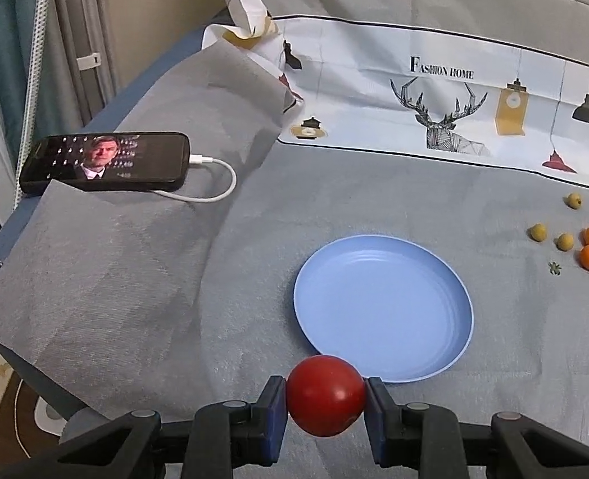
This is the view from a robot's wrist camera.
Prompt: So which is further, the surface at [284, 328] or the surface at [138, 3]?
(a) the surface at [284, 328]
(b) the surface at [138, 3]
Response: b

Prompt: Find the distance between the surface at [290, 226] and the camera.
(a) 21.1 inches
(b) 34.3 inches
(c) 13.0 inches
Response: a

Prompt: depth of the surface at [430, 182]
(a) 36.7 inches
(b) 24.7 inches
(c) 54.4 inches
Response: b

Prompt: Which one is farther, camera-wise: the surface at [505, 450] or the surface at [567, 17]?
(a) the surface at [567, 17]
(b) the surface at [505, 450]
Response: a

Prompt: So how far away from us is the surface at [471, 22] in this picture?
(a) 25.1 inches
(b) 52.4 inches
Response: a

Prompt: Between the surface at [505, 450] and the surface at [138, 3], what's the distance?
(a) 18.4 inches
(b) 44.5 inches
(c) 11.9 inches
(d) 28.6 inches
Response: b

